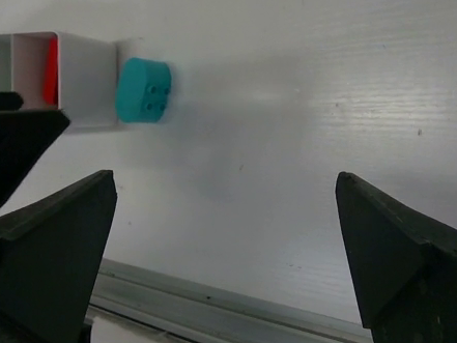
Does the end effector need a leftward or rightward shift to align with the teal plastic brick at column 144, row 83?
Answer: Left
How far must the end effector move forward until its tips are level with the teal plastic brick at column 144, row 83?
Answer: Approx. 18.9cm
